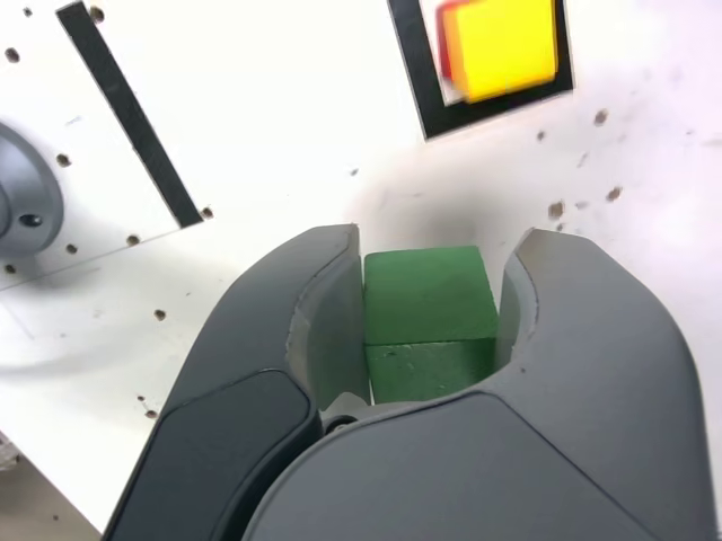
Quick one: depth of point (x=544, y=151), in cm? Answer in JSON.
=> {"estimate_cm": 29.5}
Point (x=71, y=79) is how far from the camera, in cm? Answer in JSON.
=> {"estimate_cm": 28.1}
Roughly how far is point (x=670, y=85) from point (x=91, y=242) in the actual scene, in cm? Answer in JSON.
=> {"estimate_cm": 41.6}
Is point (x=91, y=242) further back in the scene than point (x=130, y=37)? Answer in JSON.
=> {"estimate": true}
